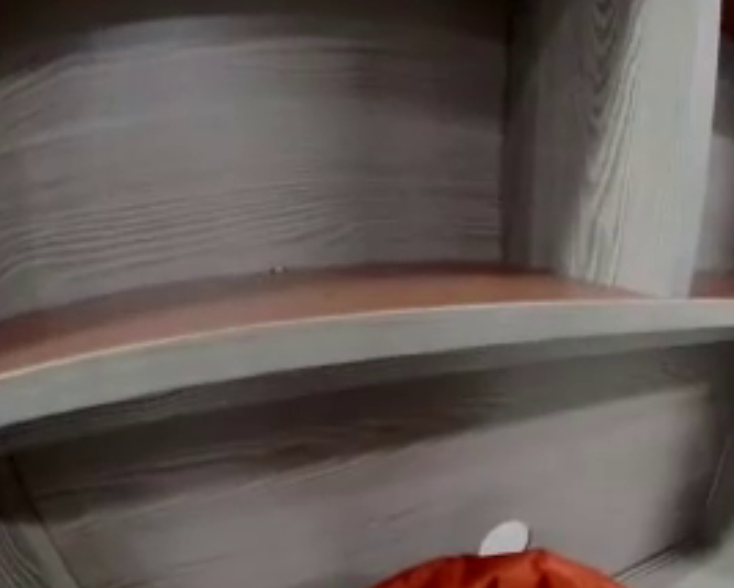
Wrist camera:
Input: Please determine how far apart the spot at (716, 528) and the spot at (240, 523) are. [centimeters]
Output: Approximately 52.1 cm.
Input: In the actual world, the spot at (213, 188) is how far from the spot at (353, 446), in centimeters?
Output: Approximately 15.7 cm.
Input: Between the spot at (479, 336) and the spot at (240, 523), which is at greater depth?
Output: The spot at (240, 523).
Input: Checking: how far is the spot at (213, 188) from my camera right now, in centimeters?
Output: Approximately 21.6 cm.
